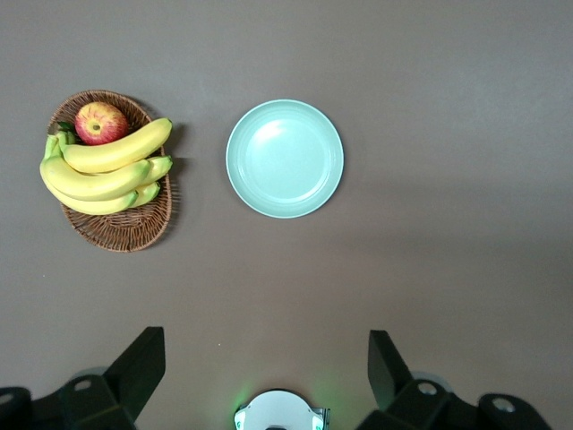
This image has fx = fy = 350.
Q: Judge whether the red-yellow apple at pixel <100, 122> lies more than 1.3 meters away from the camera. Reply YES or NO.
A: NO
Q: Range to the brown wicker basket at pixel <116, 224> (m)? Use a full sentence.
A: The brown wicker basket at pixel <116, 224> appears at a camera distance of 0.641 meters.
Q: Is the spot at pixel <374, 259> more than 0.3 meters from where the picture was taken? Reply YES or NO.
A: YES
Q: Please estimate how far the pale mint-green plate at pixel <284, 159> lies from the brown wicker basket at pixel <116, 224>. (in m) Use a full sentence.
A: The distance separating the pale mint-green plate at pixel <284, 159> and the brown wicker basket at pixel <116, 224> is roughly 0.333 meters.
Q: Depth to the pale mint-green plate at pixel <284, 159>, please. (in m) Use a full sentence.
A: The distance from the camera to the pale mint-green plate at pixel <284, 159> is 0.606 meters.
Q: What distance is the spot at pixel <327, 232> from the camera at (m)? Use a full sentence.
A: Judging by eye, the spot at pixel <327, 232> is 0.639 meters from the camera.
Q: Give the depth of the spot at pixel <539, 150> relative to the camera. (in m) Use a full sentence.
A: The distance from the camera to the spot at pixel <539, 150> is 0.591 meters.
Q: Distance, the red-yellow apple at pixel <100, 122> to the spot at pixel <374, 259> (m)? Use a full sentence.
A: Measured point to point, the red-yellow apple at pixel <100, 122> and the spot at pixel <374, 259> are 0.517 meters apart.
